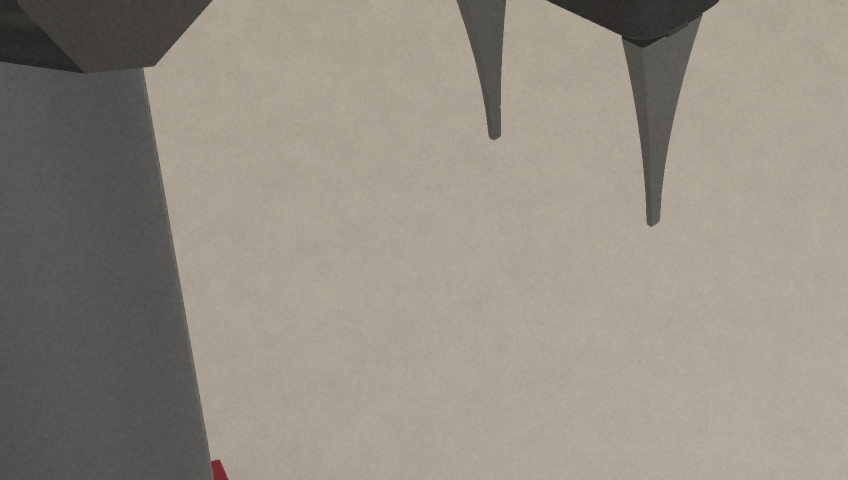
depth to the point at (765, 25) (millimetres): 1194
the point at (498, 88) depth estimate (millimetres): 832
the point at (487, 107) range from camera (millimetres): 834
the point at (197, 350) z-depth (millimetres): 921
